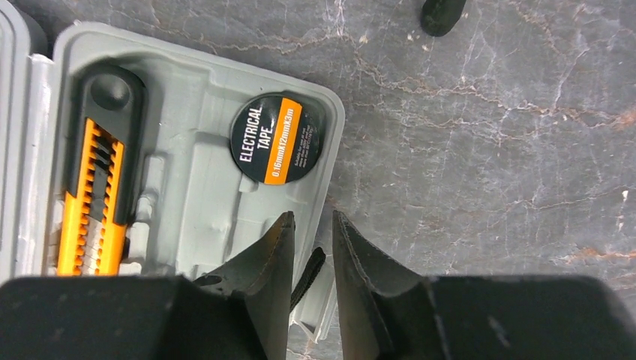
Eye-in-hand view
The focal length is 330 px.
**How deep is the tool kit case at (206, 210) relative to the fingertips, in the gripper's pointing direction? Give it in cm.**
Roughly 0.8 cm

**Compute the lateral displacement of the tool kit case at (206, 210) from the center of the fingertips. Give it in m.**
Left: 0.053 m

